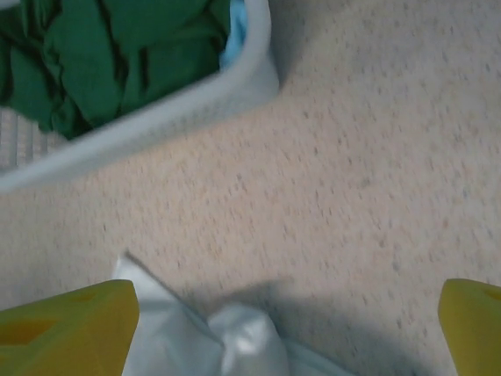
**Question:** Which way — right or left — should the gripper move to back off from the white cloth located at (239, 343)?
**Answer:** Right

**Question:** Toward which side of the picture must the light blue cloth located at (239, 15) be pushed to come into line with the gripper?
**Answer:** Right

**Question:** To line up with the basket located at (202, 104), does the gripper go right or left?
**Answer:** Left

**Question:** To get the white cloth located at (239, 343) onto the basket located at (202, 104), is the required image direction down or up?
**Answer:** Up

**Question:** Should the gripper be moved down or up in the picture so that it moves away from the light blue cloth located at (239, 15)?
**Answer:** Down

